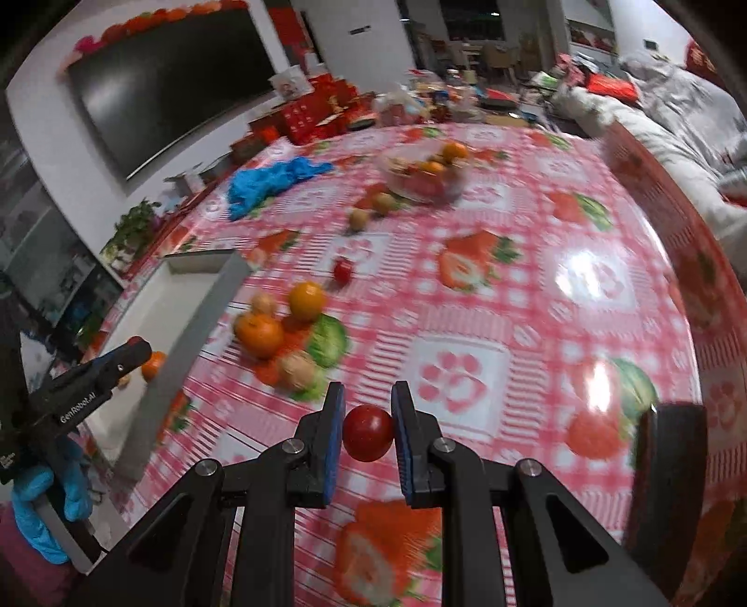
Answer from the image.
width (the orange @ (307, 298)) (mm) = 32
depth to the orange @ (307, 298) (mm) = 240
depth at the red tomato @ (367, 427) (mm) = 100
